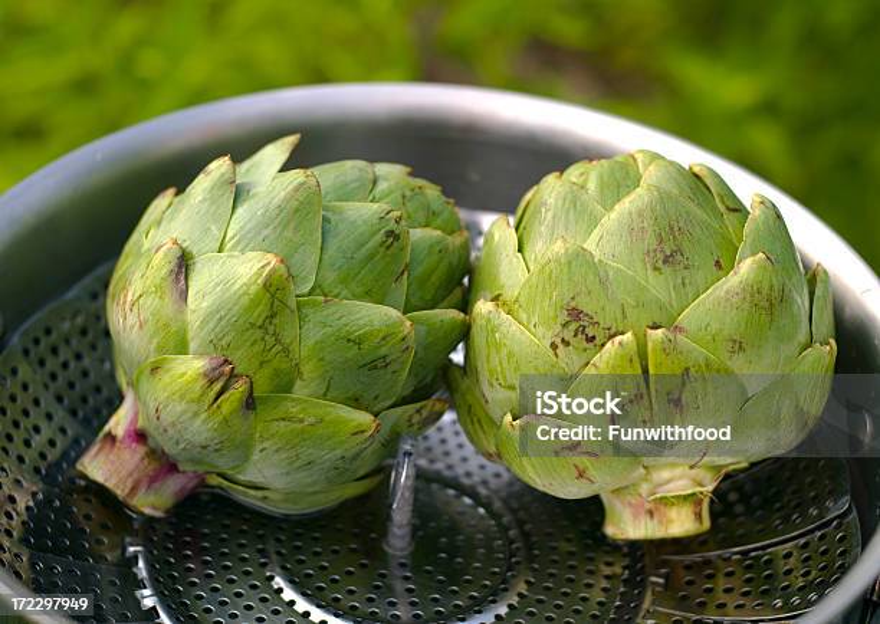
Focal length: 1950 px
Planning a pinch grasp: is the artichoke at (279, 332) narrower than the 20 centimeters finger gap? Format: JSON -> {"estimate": true}
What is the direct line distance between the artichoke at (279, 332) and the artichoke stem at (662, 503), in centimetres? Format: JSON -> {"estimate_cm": 11.1}
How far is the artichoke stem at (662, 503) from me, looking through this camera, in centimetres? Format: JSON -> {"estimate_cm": 50.8}
